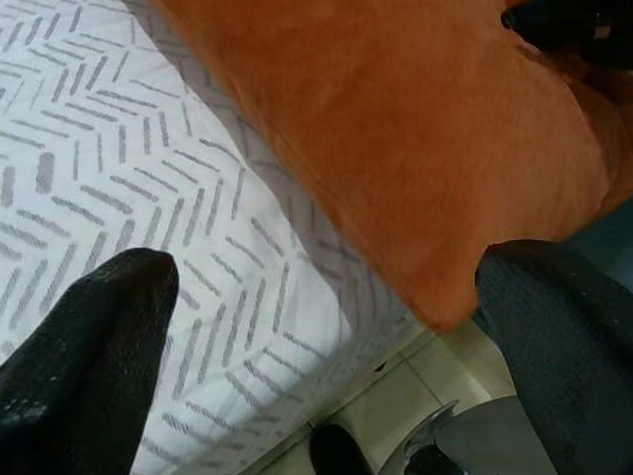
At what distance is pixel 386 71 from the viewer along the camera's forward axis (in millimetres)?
247

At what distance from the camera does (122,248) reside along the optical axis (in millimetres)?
258

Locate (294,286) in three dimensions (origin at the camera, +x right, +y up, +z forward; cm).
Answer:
(-1.4, -2.9, 28.2)

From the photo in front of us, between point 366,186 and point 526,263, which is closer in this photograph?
point 526,263

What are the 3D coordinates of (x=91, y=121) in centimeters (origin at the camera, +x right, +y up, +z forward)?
(-14.3, 7.3, 29.4)

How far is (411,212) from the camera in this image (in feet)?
0.758

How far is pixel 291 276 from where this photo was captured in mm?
283

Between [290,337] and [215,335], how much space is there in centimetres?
4.4

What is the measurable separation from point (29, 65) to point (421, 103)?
257 millimetres

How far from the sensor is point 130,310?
0.240ft

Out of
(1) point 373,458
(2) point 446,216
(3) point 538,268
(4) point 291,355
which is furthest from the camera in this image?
(1) point 373,458

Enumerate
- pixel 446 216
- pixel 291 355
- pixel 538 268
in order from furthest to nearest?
pixel 291 355 > pixel 446 216 > pixel 538 268

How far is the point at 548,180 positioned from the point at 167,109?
236mm

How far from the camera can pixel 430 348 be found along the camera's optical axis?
2.659 ft

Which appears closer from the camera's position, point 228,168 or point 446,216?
point 446,216

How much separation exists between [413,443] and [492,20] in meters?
0.324

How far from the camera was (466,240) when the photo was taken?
0.228 meters

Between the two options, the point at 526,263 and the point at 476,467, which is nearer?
the point at 526,263

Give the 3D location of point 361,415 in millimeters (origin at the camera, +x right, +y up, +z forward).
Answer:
(67, -268, 729)

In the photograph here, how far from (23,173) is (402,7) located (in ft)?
0.768

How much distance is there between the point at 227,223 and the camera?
284 millimetres

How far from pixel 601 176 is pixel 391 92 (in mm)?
131

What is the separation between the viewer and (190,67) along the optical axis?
0.337 metres
